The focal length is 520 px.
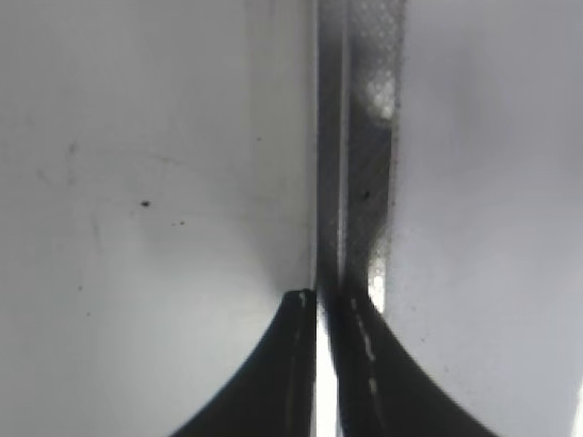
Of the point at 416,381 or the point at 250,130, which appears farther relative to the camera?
the point at 250,130

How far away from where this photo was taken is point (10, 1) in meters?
0.101

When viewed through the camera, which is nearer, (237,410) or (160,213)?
(237,410)

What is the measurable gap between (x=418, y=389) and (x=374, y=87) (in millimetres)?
61

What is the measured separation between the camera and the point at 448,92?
0.363ft

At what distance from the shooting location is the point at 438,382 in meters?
0.141

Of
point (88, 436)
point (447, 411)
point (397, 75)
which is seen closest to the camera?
point (447, 411)

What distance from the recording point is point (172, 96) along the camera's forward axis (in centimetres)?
11.2

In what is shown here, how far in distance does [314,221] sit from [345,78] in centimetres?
3.4

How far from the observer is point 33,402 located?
0.138m

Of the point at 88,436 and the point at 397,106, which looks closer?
the point at 397,106

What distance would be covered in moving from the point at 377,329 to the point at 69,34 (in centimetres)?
8.2

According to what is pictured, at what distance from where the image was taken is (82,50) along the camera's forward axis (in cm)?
10.5

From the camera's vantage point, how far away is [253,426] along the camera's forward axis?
7.1 cm

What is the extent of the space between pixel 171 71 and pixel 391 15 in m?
0.047

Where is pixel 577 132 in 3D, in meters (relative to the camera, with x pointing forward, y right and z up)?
(0.115, 0.064, 0.019)

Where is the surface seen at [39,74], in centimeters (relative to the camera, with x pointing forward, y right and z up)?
(10.6, -5.0, 2.9)

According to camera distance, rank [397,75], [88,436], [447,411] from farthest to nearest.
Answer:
[88,436]
[397,75]
[447,411]

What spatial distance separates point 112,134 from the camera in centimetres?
11.2

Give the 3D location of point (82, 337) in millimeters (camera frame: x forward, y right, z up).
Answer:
(130, -50, -28)

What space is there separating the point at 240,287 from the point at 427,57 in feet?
0.226

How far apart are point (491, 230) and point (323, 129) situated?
0.157 feet

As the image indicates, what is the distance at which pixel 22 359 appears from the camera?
0.435 feet
